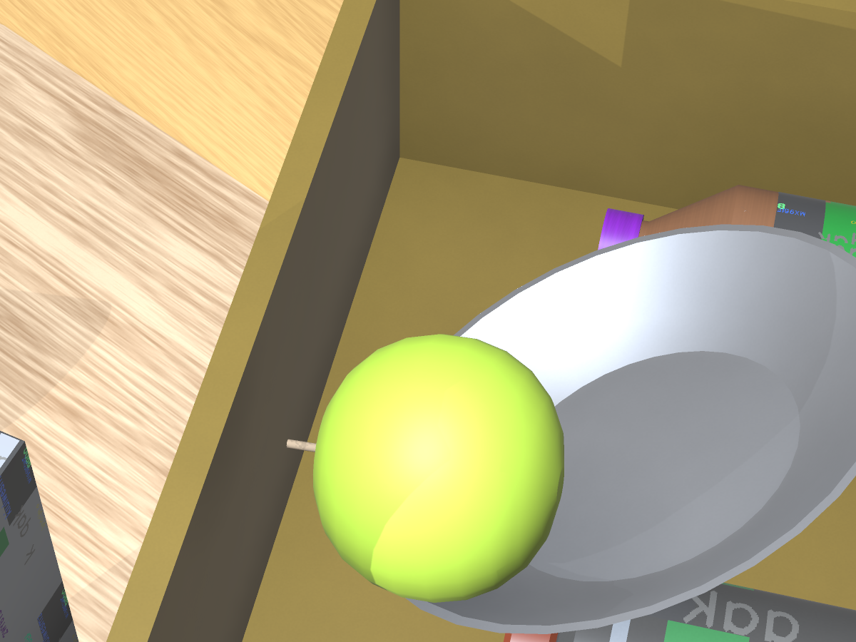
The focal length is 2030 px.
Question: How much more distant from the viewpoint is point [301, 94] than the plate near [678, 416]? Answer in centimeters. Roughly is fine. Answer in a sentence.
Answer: The camera's distance to point [301, 94] is greater than its distance to the plate near [678, 416] by 20 cm.

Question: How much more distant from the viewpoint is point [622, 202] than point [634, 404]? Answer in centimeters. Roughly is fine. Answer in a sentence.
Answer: The camera's distance to point [622, 202] is greater than its distance to point [634, 404] by 15 cm.

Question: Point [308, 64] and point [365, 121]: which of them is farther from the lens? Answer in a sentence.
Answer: Given point [308, 64] and point [365, 121], the farther one from the lens is point [308, 64].

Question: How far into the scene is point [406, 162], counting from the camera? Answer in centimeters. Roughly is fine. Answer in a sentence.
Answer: Point [406, 162] appears at a camera distance of 80 cm.

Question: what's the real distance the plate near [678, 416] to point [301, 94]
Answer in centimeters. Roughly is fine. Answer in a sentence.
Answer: The straight-line distance between the plate near [678, 416] and point [301, 94] is 27 cm.

